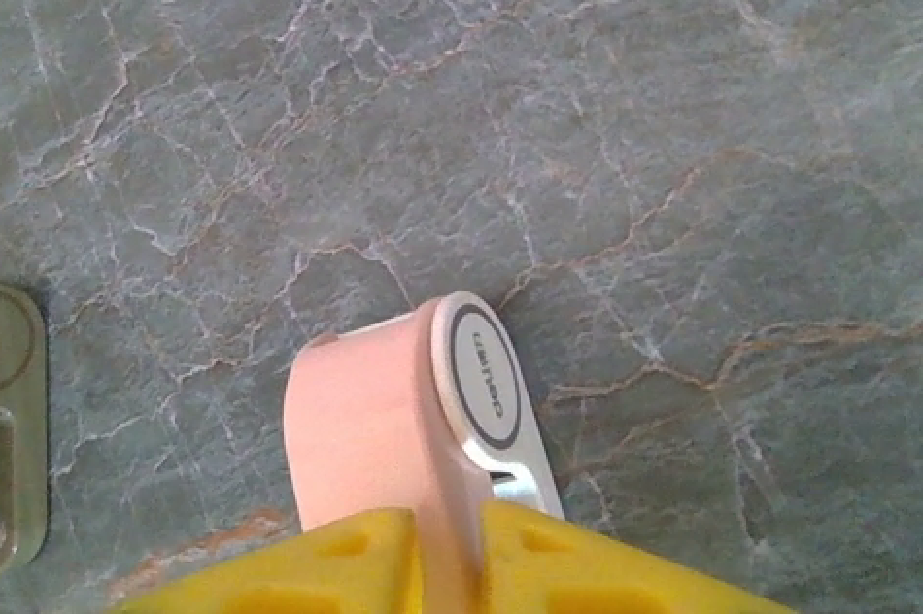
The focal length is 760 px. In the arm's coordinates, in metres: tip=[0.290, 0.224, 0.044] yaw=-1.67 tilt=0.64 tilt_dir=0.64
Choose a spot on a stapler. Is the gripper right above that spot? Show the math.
Stapler: pixel (370, 416)
Spot straight below the gripper: (448, 539)
Offset right in the picture ≈ -0.010 m
Offset up in the picture ≈ 0.015 m
Picture right, in the arm's axes = (cos(yaw), sin(yaw)) = (cos(-1.67), sin(-1.67)) = (-0.099, -0.995)
Picture up, in the arm's axes = (-sin(yaw), cos(yaw)) = (0.995, -0.099)
Move = offset right × picture right + offset up × picture up = -0.010 × (-0.099, -0.995) + 0.015 × (0.995, -0.099) = (0.016, 0.008) m
Target = tip + move = (0.290, 0.224) + (0.016, 0.008) = (0.306, 0.232) m
Length of the move = √(0.016² + 0.008²) = 0.018 m
Lined up (within 0.02 m)? 0.018 < 0.02, so yes
